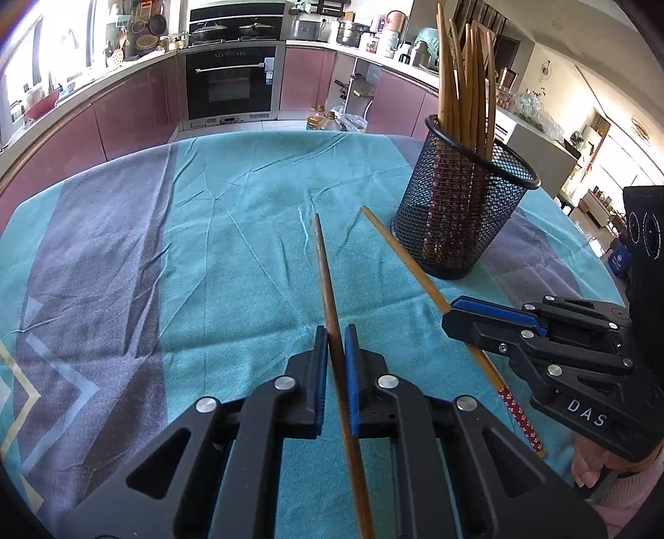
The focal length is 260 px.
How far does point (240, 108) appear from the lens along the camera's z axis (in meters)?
1.819

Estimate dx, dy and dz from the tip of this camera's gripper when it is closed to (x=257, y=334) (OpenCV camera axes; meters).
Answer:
(-0.042, 0.002, 0.003)

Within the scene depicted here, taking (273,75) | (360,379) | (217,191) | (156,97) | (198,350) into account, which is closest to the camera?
(360,379)

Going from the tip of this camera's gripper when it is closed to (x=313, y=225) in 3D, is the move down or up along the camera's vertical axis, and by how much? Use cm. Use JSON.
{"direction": "up", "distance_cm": 6.7}

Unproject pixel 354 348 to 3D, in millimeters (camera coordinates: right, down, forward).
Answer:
(8, 32, 100)

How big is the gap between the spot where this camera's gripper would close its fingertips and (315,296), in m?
0.032

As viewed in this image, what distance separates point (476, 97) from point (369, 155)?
145 mm

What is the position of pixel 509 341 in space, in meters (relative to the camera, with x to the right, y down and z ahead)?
(0.083, 0.035, 0.097)

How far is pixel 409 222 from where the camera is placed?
0.180 m

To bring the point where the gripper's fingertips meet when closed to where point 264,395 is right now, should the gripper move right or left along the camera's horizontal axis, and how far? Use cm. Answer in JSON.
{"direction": "left", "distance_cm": 2.2}

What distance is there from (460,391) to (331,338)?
9.1 centimetres

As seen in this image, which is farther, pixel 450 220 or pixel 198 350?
pixel 450 220

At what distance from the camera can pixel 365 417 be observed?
0.068 meters

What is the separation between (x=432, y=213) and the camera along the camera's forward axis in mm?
159

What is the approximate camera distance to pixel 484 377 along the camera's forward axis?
136mm

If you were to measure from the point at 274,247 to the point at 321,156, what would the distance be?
13.6 cm

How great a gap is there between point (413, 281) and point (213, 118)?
7.809ft

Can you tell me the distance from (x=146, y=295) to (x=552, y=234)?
1.517 feet

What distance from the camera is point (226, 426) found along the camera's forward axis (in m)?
0.063

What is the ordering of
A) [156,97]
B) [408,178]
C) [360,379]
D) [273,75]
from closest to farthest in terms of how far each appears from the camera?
[360,379] < [408,178] < [156,97] < [273,75]

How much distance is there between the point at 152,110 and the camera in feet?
3.533

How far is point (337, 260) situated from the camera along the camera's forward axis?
0.577 ft

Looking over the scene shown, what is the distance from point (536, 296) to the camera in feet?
0.622

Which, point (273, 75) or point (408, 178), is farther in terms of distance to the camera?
point (273, 75)

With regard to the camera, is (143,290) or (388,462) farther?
(143,290)

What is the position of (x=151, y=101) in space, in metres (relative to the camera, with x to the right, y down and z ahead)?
(-1.150, -1.049, 1.028)

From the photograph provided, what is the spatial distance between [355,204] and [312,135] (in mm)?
118
